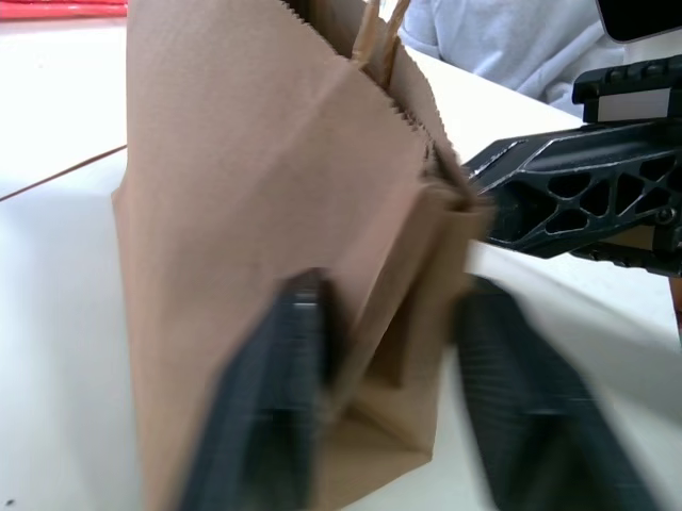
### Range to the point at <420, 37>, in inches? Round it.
I'd say 30 inches.

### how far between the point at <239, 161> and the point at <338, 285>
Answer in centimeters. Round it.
Around 4 centimeters.

